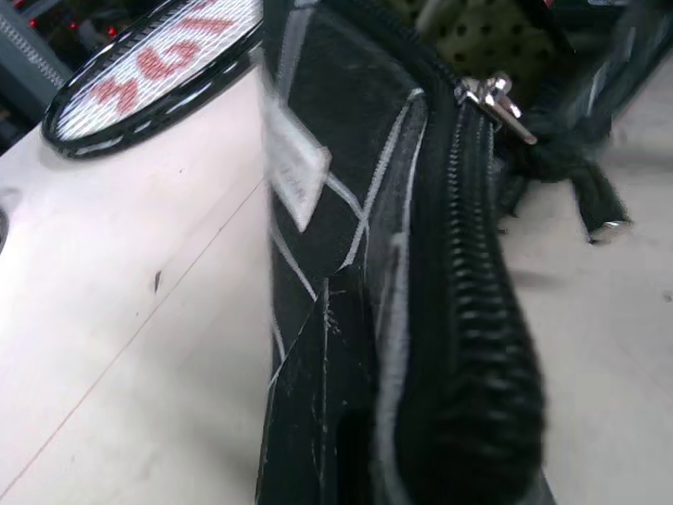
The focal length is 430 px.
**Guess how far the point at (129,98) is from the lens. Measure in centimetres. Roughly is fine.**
38 centimetres

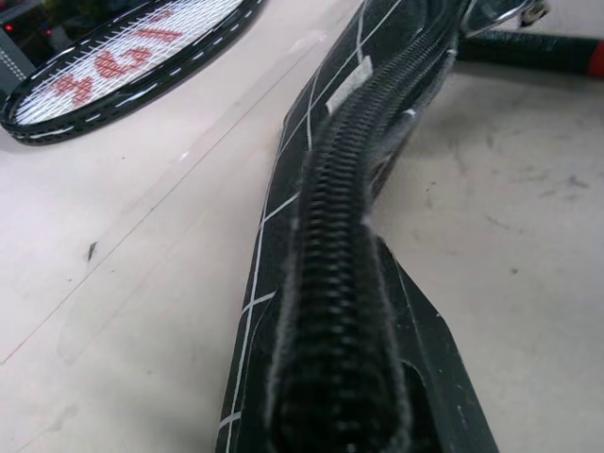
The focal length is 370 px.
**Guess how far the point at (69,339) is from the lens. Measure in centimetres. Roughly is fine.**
17 centimetres

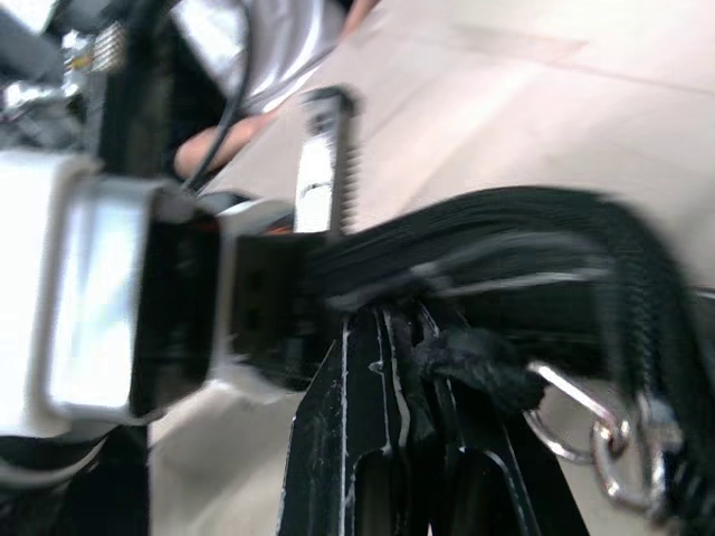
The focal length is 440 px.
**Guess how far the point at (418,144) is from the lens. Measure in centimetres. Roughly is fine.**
30 centimetres

